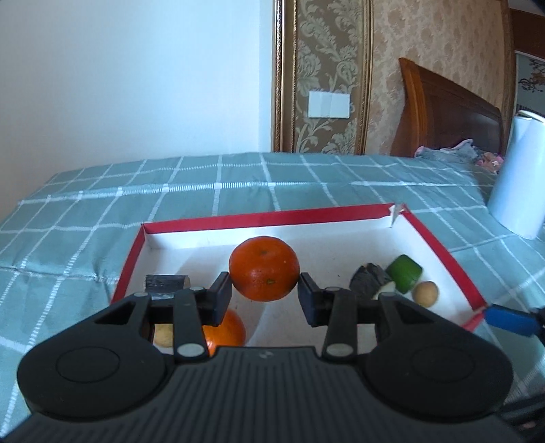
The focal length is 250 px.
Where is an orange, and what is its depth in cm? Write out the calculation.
Pixel: (264, 265)
Opposite edges: (231, 277), (297, 260)
Size in pixels = sqrt((297 - 231)^2 + (277 - 260)^2) = 68 px
True size: about 3.9 cm
Depth = focal length * true size / size in pixels = 250 * 3.9 / 68 = 14.3 cm
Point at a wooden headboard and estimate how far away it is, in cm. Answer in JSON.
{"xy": [441, 114], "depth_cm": 96.1}
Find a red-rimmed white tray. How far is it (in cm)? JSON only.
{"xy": [332, 240], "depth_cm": 28.5}
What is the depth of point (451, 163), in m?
0.62
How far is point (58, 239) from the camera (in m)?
0.27
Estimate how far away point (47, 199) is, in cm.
36.6
